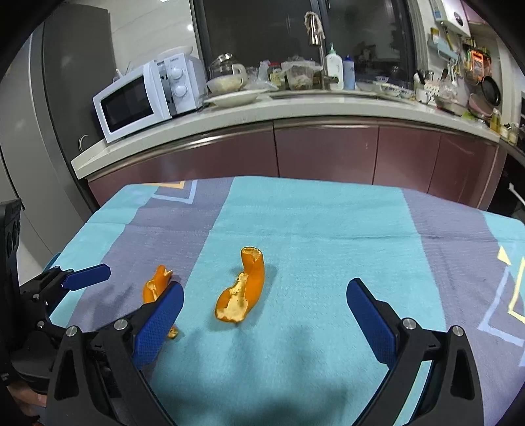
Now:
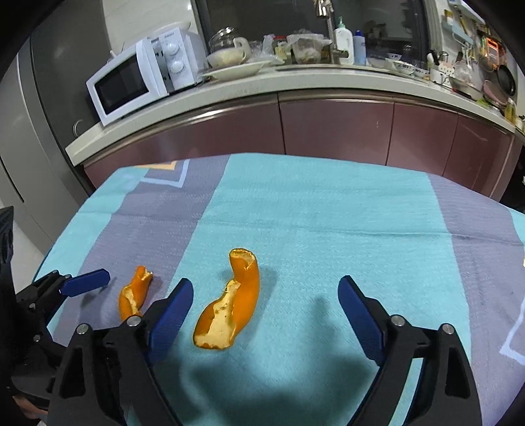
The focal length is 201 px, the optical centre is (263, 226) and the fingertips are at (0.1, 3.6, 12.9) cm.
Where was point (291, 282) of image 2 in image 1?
[288, 274]
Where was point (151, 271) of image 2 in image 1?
[171, 270]
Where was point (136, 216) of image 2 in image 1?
[151, 226]
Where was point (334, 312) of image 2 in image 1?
[324, 295]
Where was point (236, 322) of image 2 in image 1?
[247, 302]
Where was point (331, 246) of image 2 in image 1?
[318, 247]
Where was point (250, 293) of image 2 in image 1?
[258, 279]
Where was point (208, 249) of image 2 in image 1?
[219, 252]
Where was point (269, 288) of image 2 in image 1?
[271, 279]
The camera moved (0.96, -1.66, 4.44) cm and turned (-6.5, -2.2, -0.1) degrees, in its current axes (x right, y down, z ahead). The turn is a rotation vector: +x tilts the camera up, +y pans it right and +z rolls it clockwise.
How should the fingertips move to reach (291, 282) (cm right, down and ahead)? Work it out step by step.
Match in image 1: (288, 274)
Lens distortion: small
Without the rotation = (288, 274) rotated by (6.5, 2.2, 0.1) degrees = (295, 251)
Disparity in y = 251 - 282 = -31 px
Pixels from centre = 251 - 226 = 25 px
Depth = (focal length * move down - pixels from centre * move ahead) / disparity = (201 * (-1.66) - 25 * 4.44) / (-31) = (-333.66 - 111) / (-31) = -444.66 / (-31) = 14.3 cm
Right of the camera = (x - centre x) * depth / focal length = (291 - 263) * 14.3 / 201 = 2.0 cm
Down from the camera = (y - centre y) * depth / focal length = (282 - 226) * 14.3 / 201 = 4.0 cm
From the fingertips = (right, down, depth) - fingertips = (2.0, 4.0, 14.3) - (0.1, 3.6, 12.9) = (1.9, 0.4, 1.4) cm
Between the fingers? maybe
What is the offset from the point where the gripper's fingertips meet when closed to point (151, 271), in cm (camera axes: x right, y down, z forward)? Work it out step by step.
Match in image 1: (171, 270)
Lens distortion: too large to triangulate
Estimated depth ≈ 15.2 cm
Right of the camera ≈ -9.7 cm
Down from the camera ≈ 3.9 cm
From the fingertips = (right, down, depth) - fingertips = (-9.7, 3.9, 15.2) - (0.1, 3.6, 12.9) = (-9.8, 0.3, 2.3) cm
Between the fingers? no
